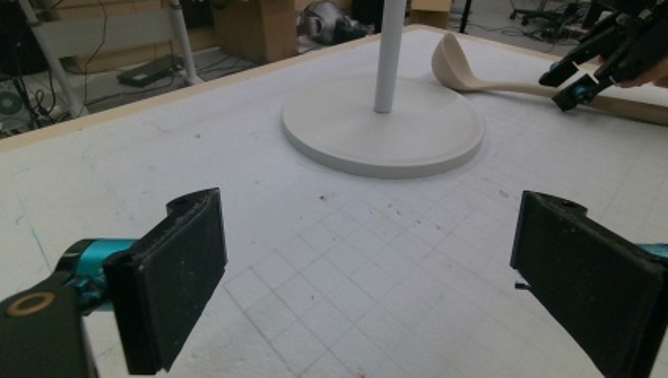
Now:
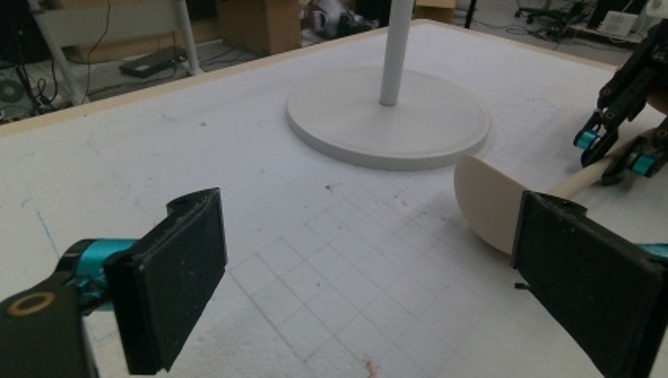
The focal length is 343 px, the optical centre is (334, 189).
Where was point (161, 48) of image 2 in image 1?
[158, 56]
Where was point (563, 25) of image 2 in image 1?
[558, 26]
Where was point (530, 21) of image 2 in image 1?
[525, 22]
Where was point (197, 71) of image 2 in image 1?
[195, 80]
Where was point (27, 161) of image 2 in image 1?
[22, 177]
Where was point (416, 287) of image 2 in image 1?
[411, 298]
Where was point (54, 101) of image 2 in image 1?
[52, 112]
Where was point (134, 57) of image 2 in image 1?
[132, 66]
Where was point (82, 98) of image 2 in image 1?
[80, 108]
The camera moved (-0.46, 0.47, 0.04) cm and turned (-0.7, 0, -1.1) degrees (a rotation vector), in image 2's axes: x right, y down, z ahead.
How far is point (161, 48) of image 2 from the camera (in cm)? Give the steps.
Same point in image 1: (158, 56)
Lens distortion: small
Without the rotation = (158, 56) rotated by (0.7, 0, 1.1) degrees = (160, 48)
Shift in x = 160 − 161 = -1 px, too small to triangulate
Depth ≈ 218.7 cm
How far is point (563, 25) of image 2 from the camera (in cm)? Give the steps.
Same point in image 1: (558, 26)
Lens distortion: small
Without the rotation = (558, 26) rotated by (0.7, 0, 1.1) degrees = (562, 25)
Shift in x = 562 − 563 = -1 px, too small to triangulate
Depth ≈ 293.7 cm
